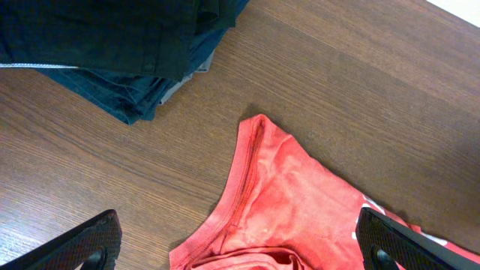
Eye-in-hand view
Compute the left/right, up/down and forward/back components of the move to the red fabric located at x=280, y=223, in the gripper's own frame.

right: 2.0 in, then down: 6.2 in, then forward: 6.0 in

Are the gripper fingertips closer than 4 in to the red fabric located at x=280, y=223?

no

